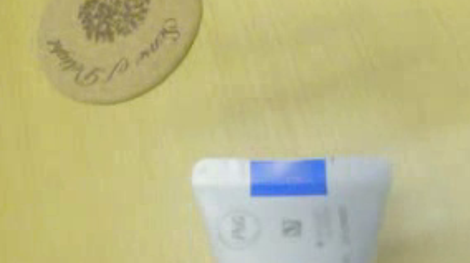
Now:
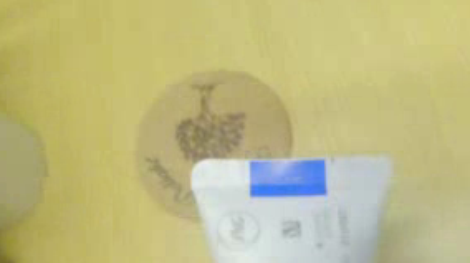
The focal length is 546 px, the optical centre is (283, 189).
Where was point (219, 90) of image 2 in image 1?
out of view
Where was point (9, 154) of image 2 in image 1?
out of view
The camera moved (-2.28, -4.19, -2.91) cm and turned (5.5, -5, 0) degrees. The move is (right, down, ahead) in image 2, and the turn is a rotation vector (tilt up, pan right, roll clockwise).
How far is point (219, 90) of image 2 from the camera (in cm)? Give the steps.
Match in image 1: out of view, so can't triangulate
Depth by eye: about 33.6 cm
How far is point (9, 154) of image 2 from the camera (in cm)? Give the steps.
Match in image 1: out of view, so can't triangulate
Depth by eye: about 30.5 cm
